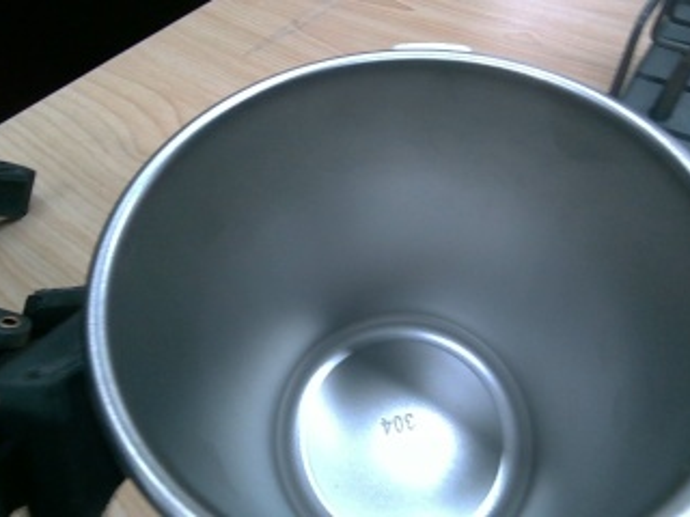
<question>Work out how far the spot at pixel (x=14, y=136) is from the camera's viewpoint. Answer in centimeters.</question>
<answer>Approximately 25.7 centimeters.</answer>
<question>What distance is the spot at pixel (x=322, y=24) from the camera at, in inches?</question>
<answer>I'd say 11.5 inches.</answer>
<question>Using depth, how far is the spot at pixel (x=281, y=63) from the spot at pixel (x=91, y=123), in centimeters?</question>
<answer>I'd say 10.8 centimeters.</answer>
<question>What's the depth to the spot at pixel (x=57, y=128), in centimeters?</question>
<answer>25.7 centimeters.</answer>
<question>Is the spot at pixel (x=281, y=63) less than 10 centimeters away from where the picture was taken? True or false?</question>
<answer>False.</answer>
